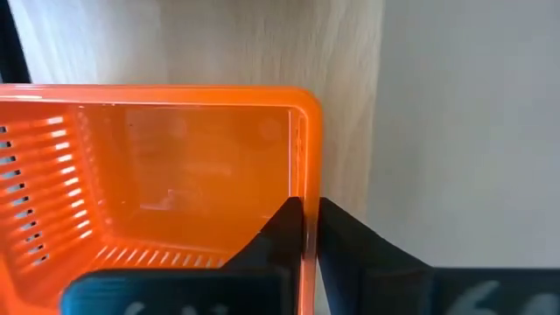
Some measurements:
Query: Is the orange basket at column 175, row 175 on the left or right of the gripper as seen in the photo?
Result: Left, as far as I can tell.
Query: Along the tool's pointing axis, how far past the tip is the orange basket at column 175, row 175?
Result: It's 7.9 cm.
